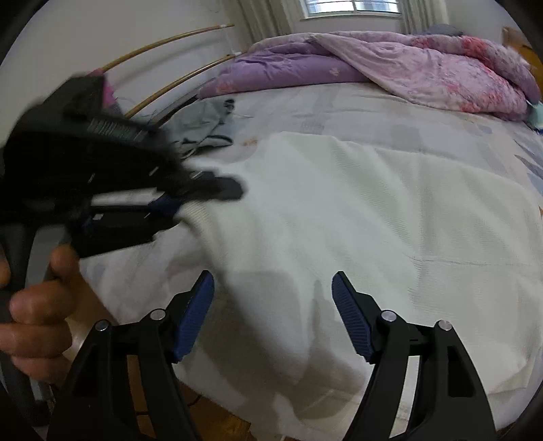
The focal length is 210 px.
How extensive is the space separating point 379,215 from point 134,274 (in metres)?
0.372

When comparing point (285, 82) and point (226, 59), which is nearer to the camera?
point (285, 82)

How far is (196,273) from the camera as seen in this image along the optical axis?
26.6cm

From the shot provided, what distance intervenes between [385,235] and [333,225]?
0.190 ft

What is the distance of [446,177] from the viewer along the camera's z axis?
9.02 inches

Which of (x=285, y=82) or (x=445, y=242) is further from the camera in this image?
(x=285, y=82)

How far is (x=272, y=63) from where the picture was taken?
0.752 m

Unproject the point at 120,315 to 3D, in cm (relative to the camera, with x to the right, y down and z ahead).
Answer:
(-24.1, 15.1, 24.4)

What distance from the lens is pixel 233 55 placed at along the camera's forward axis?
2.006 metres

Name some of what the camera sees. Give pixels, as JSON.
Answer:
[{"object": "window", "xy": [349, 6]}]

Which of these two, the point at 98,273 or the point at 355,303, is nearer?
the point at 355,303

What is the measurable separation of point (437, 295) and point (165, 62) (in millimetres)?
2616

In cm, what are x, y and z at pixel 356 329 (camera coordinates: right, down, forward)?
(3.8, 4.8, 7.9)

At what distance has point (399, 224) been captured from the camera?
20.2cm

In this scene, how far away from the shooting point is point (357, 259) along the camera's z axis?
0.598 feet

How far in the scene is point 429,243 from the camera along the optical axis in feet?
0.579

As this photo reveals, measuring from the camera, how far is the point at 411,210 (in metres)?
0.211

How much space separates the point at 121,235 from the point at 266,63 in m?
0.980
